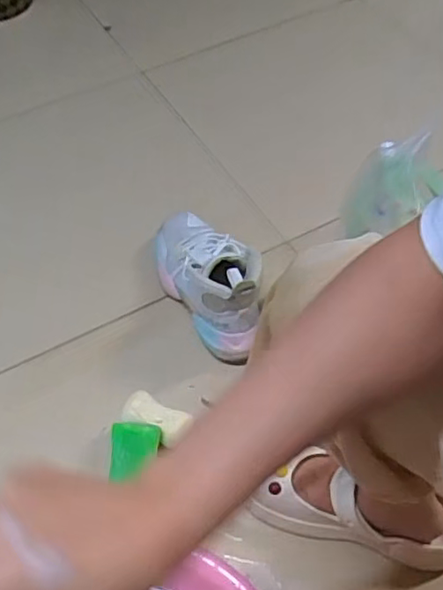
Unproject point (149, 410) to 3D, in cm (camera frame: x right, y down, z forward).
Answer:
(-9.4, 15.1, 78.7)

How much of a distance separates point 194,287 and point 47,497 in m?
0.594

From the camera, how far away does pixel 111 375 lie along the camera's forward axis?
94.8 centimetres

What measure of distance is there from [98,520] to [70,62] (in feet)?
4.088

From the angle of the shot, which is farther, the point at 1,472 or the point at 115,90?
the point at 115,90

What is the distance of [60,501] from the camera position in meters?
0.282

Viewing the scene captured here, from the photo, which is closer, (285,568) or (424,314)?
(424,314)

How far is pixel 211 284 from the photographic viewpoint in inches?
32.55

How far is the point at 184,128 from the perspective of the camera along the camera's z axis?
134.1 cm

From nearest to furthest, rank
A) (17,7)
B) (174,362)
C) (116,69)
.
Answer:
(174,362)
(116,69)
(17,7)

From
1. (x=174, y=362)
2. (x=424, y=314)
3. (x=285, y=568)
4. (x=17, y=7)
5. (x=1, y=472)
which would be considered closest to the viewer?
(x=424, y=314)

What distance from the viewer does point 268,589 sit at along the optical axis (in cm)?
71.5

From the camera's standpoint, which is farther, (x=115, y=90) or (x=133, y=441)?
(x=115, y=90)

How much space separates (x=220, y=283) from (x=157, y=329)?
0.199m

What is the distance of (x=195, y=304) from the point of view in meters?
0.902

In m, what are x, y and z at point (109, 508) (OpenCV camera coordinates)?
(-0.052, 0.100, 0.283)

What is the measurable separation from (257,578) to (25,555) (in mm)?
534

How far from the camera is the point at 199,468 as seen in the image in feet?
0.972

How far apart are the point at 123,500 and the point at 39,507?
3.9 cm

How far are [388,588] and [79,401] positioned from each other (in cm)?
49.8

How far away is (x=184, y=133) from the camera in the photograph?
1.351 meters

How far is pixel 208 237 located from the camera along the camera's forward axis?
0.954 metres

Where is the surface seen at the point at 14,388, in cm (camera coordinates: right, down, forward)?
(-31.3, 14.2, 90.8)
